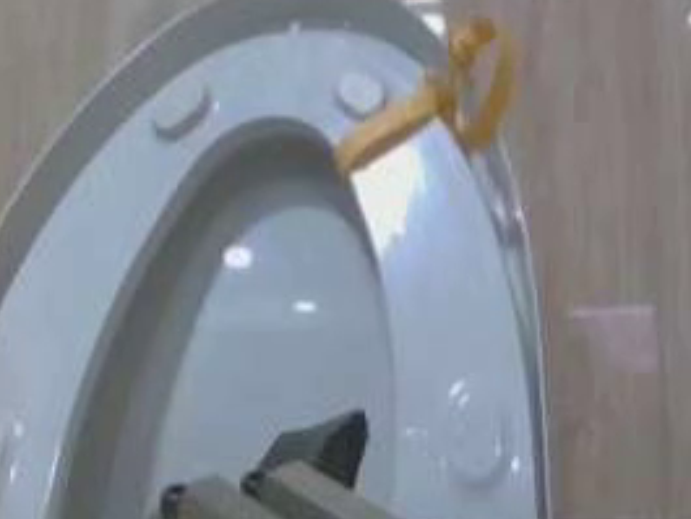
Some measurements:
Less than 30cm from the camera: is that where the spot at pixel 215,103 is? no
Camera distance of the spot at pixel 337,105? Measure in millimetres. ~601mm
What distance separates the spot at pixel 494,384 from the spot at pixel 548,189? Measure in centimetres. ~38cm
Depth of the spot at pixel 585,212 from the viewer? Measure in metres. ~0.82m
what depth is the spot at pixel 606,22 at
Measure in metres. ~0.84m
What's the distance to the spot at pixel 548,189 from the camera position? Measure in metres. ~0.83m
